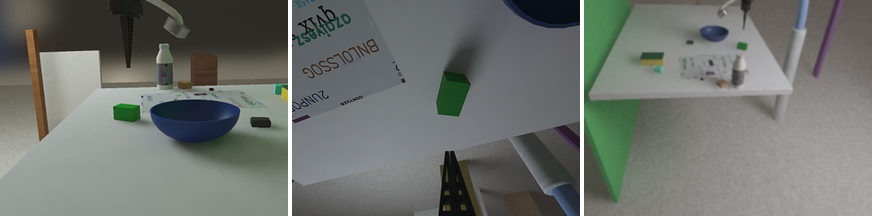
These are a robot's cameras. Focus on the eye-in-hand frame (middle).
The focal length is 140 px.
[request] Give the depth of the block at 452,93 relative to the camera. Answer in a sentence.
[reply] I'd say 6.8 inches.
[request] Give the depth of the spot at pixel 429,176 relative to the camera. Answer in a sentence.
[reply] I'd say 66.4 inches.
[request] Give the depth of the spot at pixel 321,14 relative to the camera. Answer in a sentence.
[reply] I'd say 5.5 inches.
